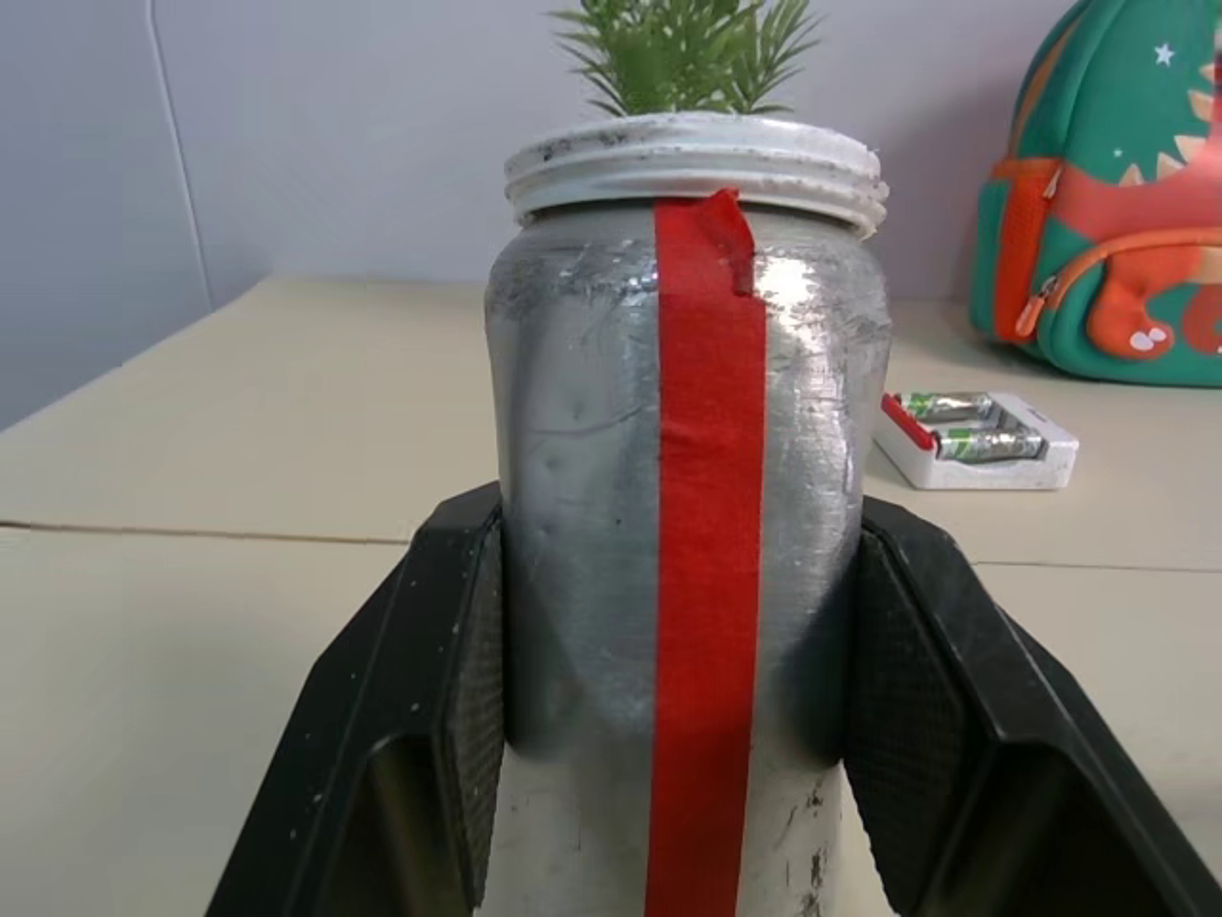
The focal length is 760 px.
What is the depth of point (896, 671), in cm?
6.9
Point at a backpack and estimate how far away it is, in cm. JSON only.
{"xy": [1096, 277], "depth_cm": 44.7}
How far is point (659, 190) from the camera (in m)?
0.07
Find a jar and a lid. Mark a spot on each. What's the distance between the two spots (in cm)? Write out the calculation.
Jar: at (684, 421), depth ~ 6.9 cm
Lid: at (690, 153), depth ~ 7.1 cm
Offset across the image ~ 2.5 cm
Depth offset = 7.1 - 6.9 = 0.2 cm
Distance = sqrt(offset across the image**2 + depth offset**2) = sqrt(2.5**2 + 0.2**2) = 2.5 cm
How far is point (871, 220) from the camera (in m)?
0.08
